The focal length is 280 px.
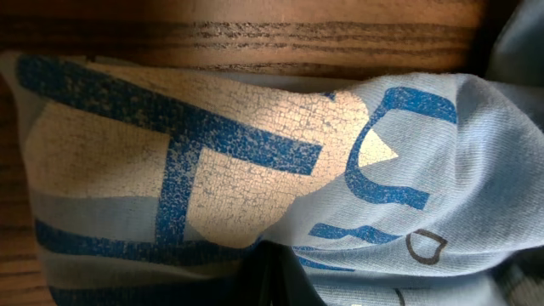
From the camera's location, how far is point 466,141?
0.298ft

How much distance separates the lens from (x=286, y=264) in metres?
0.072

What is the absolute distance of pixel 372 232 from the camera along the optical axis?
3.80 inches

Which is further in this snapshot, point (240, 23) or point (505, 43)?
point (505, 43)

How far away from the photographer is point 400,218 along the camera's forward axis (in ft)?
0.316

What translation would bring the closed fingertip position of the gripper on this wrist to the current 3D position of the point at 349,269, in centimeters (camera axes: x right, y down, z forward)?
(3.1, 1.1, 1.1)

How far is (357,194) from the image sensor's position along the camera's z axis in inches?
3.47

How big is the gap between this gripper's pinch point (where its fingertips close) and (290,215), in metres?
0.019

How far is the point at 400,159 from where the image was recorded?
0.290ft

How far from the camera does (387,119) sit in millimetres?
85

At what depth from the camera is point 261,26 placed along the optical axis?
7.4cm

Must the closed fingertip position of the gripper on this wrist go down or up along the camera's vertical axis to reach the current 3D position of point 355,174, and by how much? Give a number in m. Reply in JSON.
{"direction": "up", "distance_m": 0.027}

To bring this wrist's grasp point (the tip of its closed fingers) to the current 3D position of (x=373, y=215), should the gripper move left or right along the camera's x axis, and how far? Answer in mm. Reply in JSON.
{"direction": "right", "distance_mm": 35}

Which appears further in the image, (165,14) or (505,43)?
(505,43)

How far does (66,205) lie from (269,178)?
0.173 feet

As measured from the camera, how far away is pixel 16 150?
0.223 feet

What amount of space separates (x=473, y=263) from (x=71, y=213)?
5.57 inches

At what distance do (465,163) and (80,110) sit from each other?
11.6 cm

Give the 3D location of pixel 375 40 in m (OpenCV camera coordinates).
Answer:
(0.033, -0.036, 0.088)

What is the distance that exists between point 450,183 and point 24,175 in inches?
5.02

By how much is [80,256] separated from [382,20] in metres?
0.112

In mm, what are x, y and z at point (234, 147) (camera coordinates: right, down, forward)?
(-10, -2, 74)

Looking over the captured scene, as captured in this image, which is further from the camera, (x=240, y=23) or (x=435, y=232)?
(x=435, y=232)

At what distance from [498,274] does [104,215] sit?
149 millimetres

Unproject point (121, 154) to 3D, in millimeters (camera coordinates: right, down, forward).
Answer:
(-39, 0, 70)
